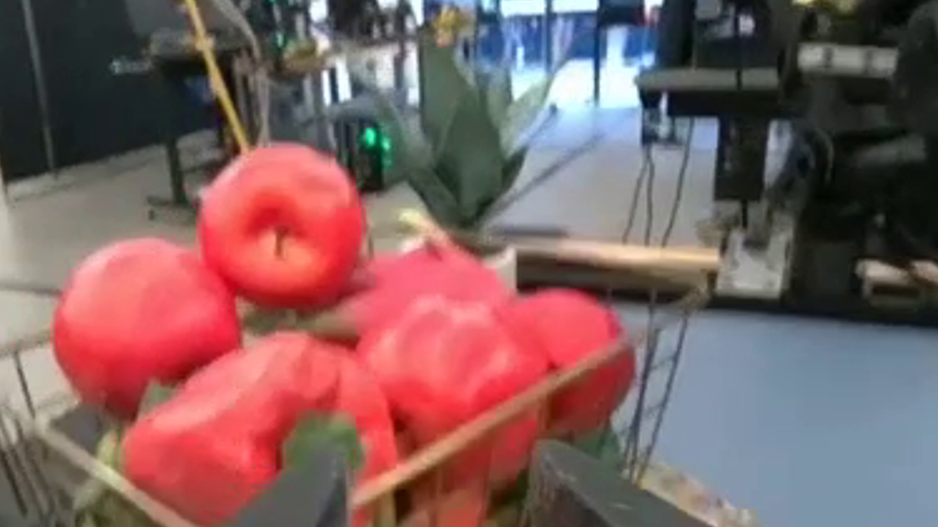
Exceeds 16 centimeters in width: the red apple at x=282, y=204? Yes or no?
No.
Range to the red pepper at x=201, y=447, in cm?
~22.8 centimeters.
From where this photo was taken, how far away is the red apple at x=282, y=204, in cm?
~36.4 centimeters.
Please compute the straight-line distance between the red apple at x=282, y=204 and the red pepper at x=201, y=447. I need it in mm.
~165 millimeters.
